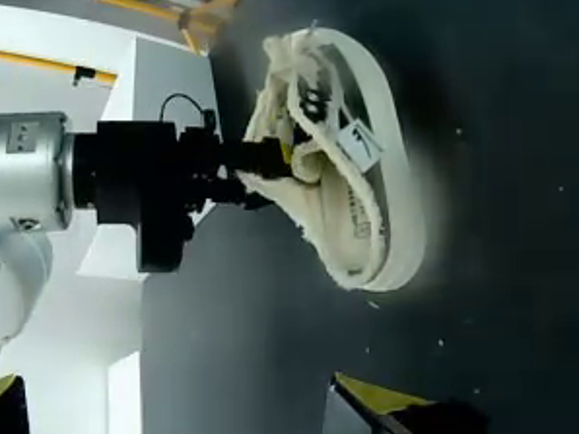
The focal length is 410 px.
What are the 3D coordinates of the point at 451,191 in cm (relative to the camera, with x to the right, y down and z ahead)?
(11.9, -1.9, 28.2)

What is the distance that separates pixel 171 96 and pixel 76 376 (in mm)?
1286

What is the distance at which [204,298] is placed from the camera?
56.5 centimetres

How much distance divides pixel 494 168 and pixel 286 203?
16.2 cm

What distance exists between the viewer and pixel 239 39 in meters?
0.601

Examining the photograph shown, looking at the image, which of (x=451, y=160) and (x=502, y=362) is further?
(x=451, y=160)

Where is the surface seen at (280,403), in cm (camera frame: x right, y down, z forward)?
(-0.1, 18.7, 38.9)

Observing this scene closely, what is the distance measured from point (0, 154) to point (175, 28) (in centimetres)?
233.2

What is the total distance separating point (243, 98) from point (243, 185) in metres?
0.263

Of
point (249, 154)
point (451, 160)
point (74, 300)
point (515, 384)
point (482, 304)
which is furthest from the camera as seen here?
point (74, 300)

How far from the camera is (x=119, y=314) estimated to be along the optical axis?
1562 millimetres

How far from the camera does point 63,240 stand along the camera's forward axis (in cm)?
152.3

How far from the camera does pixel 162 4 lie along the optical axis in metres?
2.226

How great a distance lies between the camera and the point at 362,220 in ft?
1.007

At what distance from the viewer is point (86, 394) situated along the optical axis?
1.347 meters

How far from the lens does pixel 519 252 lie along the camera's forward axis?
0.758 feet

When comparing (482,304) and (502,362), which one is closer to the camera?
(502,362)

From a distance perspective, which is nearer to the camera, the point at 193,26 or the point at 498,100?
the point at 498,100

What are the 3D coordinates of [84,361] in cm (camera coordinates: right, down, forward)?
(-78.2, 57.0, 139.4)

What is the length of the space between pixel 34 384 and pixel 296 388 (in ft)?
4.461

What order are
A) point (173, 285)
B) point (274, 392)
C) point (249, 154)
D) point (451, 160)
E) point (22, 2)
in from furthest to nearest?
point (22, 2)
point (173, 285)
point (274, 392)
point (249, 154)
point (451, 160)

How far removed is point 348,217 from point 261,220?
0.183 metres

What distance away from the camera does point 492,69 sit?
26.0 cm
